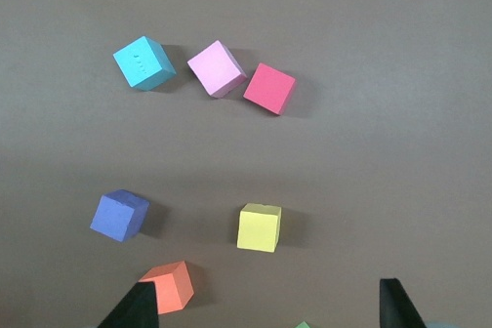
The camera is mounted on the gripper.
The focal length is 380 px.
<question>If the image were cropped to keep only x >= width / 2, would the light blue block at pixel 143,61 be cut out?
Options: yes | no</question>
<answer>yes</answer>
<question>In a coordinate system for this image where y increases upward, would the red block at pixel 171,277 get a higher y value than the light blue block at pixel 143,61?
Options: yes | no</question>
<answer>no</answer>
<question>Sorting detections by x descending, would the red block at pixel 171,277 come after or before an object sitting exactly at the image centre?
Options: before | after</question>
<answer>after</answer>
<question>Which object has less sideways clearance from the picture's left border, the pink block at pixel 215,64 or the purple block at pixel 121,211?
Options: the pink block | the purple block</question>
<answer>the purple block</answer>
<question>Reading the image from its right edge, does the pink block at pixel 215,64 come later than the purple block at pixel 121,211?
Options: yes | no</question>
<answer>no</answer>
